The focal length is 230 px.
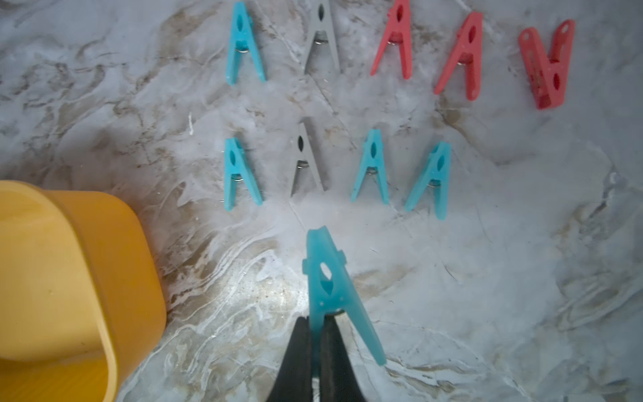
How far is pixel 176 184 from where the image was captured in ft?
0.657

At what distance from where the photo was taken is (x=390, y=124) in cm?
18.3

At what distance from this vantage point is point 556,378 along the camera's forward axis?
192mm

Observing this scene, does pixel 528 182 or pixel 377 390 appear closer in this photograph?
pixel 528 182

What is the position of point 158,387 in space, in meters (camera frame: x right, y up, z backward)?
(-0.153, -0.169, -0.218)

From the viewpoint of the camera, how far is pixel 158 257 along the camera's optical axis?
0.678ft

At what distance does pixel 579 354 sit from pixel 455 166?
0.182 m

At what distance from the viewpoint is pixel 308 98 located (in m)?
0.186

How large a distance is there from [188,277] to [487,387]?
0.280 metres

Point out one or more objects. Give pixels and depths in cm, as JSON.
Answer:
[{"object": "teal clothespin", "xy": [327, 285], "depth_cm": 9.2}]

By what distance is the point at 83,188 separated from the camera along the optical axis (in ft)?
0.678

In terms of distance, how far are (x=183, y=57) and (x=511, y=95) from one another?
0.267 m

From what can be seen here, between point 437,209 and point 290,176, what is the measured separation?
12.2 centimetres

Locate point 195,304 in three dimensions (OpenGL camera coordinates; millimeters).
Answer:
(-112, -90, -208)

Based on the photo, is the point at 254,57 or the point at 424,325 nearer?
the point at 254,57

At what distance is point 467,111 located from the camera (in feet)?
0.585

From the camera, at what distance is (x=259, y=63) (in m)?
0.178

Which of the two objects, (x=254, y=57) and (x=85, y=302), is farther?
(x=85, y=302)
